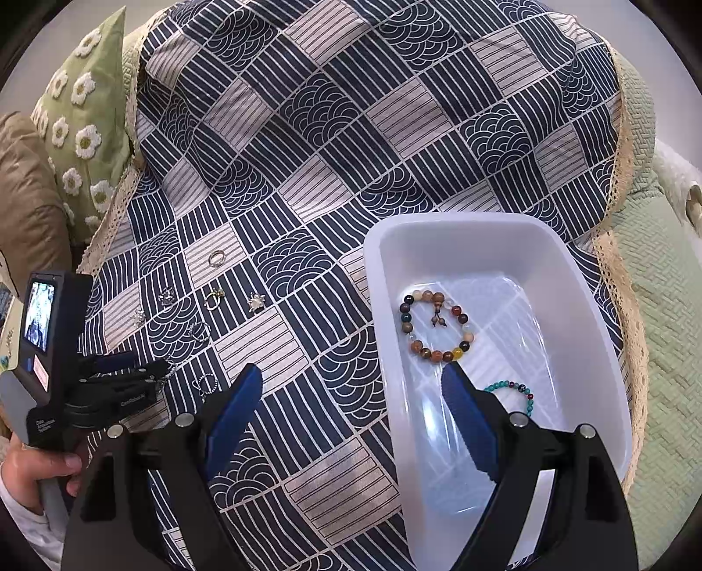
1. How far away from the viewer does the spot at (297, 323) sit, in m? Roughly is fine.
0.25 m
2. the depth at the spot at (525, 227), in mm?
230 mm
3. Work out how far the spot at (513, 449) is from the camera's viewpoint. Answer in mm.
58 mm
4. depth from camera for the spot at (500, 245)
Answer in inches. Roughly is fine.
10 in
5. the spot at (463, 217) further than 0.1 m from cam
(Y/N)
Y
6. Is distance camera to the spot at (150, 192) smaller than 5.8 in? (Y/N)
N
